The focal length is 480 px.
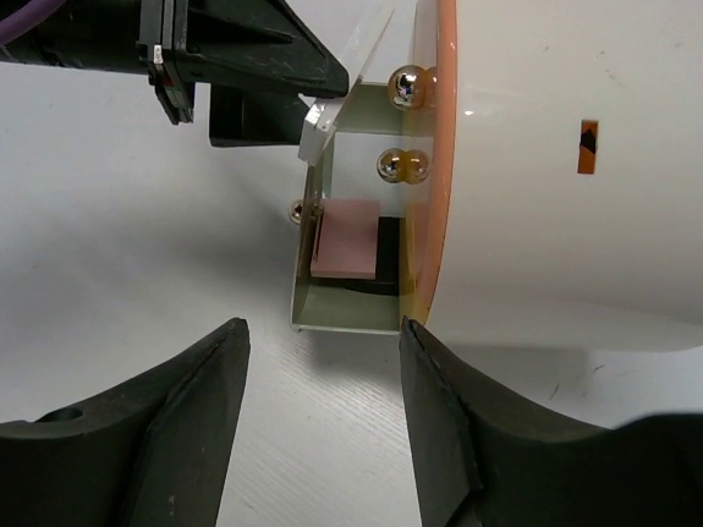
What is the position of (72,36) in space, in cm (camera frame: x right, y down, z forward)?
(-13.7, -11.2, 23.4)

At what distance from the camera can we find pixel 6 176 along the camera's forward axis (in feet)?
1.603

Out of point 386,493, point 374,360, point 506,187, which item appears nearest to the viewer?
point 506,187

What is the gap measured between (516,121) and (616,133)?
0.042 meters

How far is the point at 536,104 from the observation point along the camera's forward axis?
0.199m

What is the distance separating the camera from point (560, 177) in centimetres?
20.0

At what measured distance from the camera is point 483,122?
0.199 metres

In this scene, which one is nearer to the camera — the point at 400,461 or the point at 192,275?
the point at 400,461

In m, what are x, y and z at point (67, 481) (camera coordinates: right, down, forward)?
(-0.032, 0.024, 0.052)

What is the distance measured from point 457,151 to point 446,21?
6.1 cm

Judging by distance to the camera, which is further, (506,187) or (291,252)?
(291,252)

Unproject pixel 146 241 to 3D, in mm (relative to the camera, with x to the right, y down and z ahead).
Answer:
(-197, -21, 456)

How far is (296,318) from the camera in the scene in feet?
1.082

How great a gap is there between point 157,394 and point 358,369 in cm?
32.8

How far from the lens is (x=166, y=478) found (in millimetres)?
80

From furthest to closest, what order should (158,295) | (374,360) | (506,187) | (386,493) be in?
(158,295), (374,360), (386,493), (506,187)

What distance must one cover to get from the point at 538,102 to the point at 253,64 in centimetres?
12.9

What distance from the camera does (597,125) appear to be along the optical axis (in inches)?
7.82

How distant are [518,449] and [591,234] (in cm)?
17.9

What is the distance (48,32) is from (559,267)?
268 mm

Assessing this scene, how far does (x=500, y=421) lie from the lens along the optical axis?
7.3cm

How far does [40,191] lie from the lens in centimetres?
48.0
